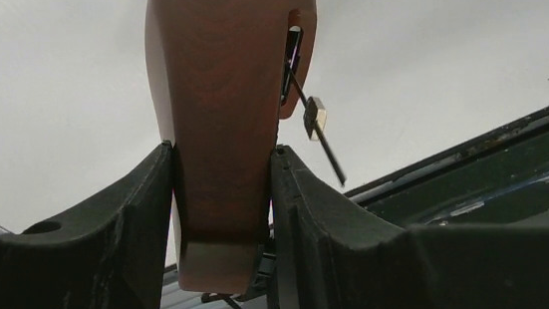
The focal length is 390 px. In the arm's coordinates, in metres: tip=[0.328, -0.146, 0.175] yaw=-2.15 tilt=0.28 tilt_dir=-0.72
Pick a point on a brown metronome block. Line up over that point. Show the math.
Brown metronome block: pixel (222, 79)
Where the gripper would land: (227, 151)
Error right in the picture: about -0.001 m
Error up in the picture: about 0.021 m
Picture right, in the arm's axes = (cos(yaw), sin(yaw)) = (cos(-2.15), sin(-2.15)) = (-0.547, -0.837)
Picture up, in the arm's axes = (-sin(yaw), cos(yaw)) = (0.837, -0.547)
Move = error right * picture right + error up * picture up = -0.001 * (-0.547, -0.837) + 0.021 * (0.837, -0.547) = (0.018, -0.011) m
Goal = tip + move = (0.328, -0.146) + (0.018, -0.011) = (0.346, -0.157) m
Distance to move = sqrt(0.018^2 + (-0.011)^2) = 0.021 m
Lined up already (within 0.02 m)? 0.021 >= 0.02, so no
